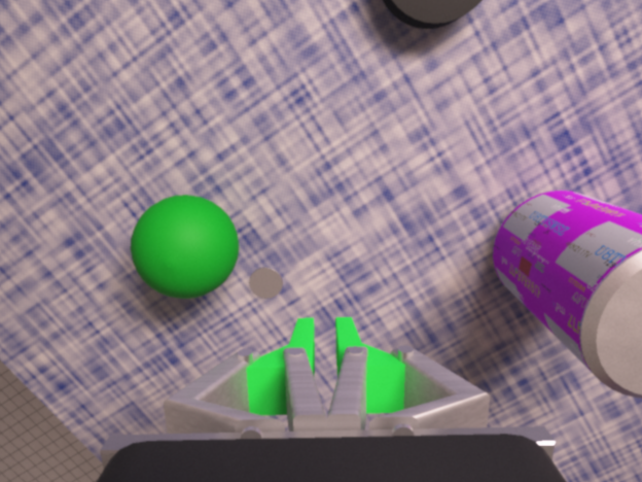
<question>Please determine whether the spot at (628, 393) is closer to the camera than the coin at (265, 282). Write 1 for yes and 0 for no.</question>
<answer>1</answer>
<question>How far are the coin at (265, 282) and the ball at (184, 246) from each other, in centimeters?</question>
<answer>7.7 centimeters</answer>
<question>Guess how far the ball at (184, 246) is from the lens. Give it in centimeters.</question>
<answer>22.7 centimeters</answer>
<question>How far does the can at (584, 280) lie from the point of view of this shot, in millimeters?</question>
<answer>188 millimeters</answer>
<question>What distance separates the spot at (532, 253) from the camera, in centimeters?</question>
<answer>23.3 centimeters</answer>
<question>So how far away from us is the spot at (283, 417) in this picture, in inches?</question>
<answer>12.8 inches</answer>
